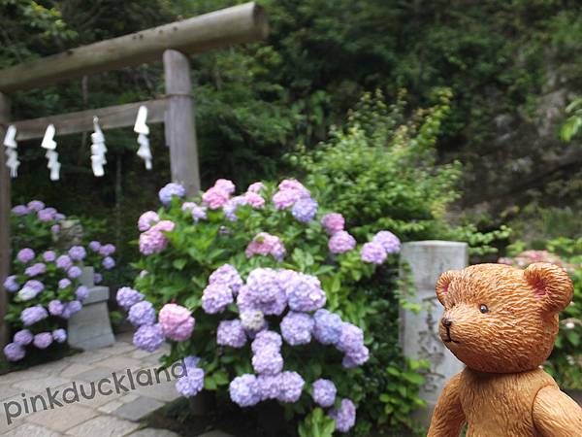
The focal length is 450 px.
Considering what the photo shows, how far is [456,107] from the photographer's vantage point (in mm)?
7637

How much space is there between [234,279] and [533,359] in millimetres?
1449

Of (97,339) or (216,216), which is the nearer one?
(216,216)

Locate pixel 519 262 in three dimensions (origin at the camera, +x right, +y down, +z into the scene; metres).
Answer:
(1.40, 0.27, 2.77)

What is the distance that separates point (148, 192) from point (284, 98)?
2.81m

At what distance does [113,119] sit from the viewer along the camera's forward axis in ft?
10.9

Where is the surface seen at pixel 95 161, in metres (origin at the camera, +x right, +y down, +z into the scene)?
(-1.48, -0.43, 3.41)

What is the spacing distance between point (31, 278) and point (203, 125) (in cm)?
309

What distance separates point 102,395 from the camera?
318 cm

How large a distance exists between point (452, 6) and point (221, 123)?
4981 mm

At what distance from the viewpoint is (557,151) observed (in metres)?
7.00

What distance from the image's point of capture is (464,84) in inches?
302

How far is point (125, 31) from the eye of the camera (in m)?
5.62

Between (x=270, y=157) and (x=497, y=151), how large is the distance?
369 centimetres

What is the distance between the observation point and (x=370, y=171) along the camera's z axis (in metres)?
2.86

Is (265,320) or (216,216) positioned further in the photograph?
(216,216)

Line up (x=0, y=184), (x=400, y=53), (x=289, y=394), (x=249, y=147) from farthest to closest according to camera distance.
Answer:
1. (x=400, y=53)
2. (x=249, y=147)
3. (x=0, y=184)
4. (x=289, y=394)

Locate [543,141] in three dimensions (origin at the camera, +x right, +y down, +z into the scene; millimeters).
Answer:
(3970, -1212, 7098)

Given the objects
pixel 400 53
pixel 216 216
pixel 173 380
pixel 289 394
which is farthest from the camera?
pixel 400 53

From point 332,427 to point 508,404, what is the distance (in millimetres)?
1410

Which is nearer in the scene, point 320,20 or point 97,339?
point 97,339

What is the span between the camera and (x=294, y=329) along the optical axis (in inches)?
76.2

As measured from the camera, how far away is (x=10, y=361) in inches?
151
